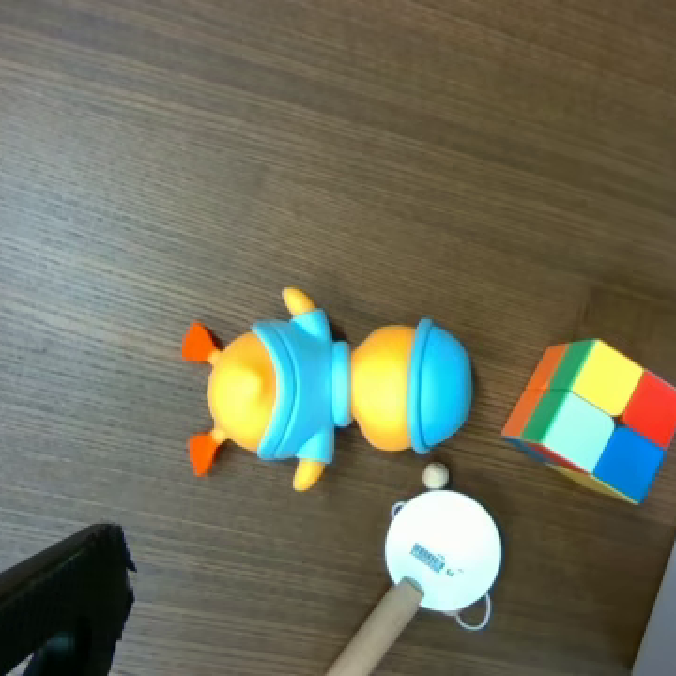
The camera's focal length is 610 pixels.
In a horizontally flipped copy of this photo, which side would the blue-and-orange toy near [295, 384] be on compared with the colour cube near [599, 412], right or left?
Right.
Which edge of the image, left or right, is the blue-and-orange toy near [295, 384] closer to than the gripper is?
Left.
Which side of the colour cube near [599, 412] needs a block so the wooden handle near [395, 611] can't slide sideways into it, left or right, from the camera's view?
Left.
